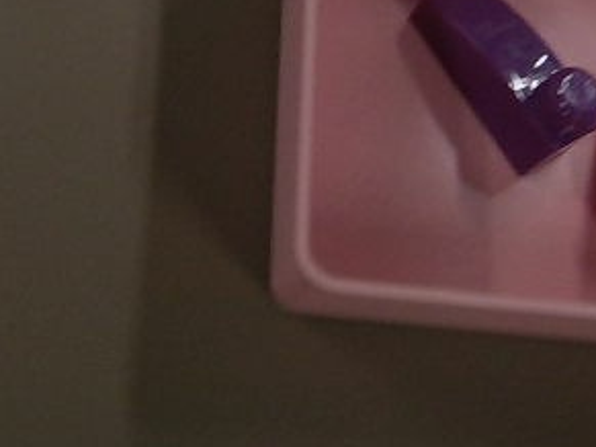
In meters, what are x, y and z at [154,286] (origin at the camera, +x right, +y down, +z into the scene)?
(-0.060, 0.026, 0.403)

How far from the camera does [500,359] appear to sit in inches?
16.88

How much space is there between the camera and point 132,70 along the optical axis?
0.426 metres

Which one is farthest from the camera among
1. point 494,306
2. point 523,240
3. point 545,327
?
point 523,240

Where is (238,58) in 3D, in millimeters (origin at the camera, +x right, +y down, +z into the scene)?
(-28, -77, 438)

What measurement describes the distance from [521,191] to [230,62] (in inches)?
5.88

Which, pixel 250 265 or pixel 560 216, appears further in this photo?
pixel 560 216

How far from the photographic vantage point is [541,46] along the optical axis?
431 mm

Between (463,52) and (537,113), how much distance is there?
4.6 centimetres

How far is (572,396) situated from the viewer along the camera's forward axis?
0.432 metres

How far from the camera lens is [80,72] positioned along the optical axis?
42.1 centimetres

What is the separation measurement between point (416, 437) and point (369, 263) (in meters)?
0.076

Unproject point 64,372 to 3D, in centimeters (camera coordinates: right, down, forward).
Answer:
(-9.4, 5.9, 38.8)

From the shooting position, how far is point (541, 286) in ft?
1.445

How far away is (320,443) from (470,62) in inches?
7.11

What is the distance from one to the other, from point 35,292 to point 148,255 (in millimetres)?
48

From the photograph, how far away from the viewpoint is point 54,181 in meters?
0.406

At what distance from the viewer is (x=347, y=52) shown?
449 millimetres

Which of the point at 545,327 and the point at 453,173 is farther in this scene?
the point at 453,173

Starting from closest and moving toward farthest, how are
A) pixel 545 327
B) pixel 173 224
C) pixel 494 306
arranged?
pixel 494 306
pixel 545 327
pixel 173 224

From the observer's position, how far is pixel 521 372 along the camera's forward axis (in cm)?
42.9

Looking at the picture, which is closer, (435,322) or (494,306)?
(494,306)

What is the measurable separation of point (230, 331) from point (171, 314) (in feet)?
0.085
